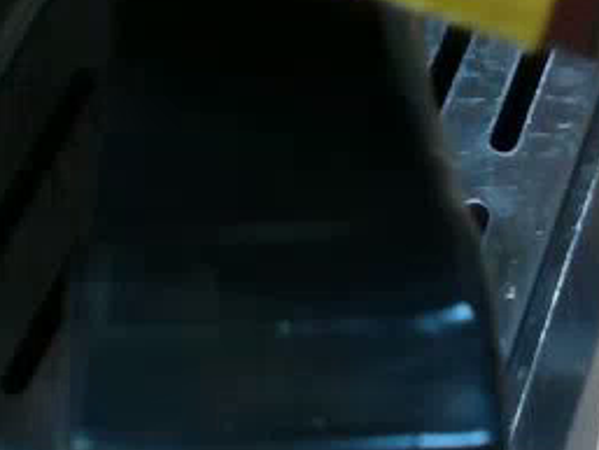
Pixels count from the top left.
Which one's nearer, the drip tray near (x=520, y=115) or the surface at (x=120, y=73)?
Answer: The nearer one is the surface at (x=120, y=73).
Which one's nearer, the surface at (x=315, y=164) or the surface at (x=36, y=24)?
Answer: The nearer one is the surface at (x=315, y=164).
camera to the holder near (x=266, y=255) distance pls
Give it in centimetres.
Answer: Looks like 8.3 cm.
